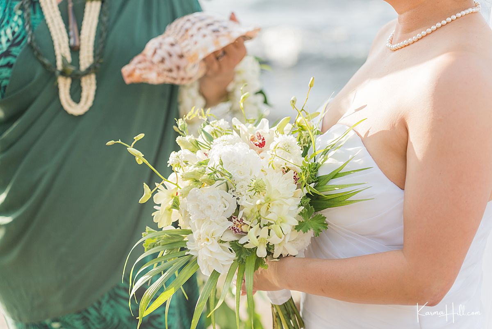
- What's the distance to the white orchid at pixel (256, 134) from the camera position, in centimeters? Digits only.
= 106.6
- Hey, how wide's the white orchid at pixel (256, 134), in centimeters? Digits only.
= 7.0
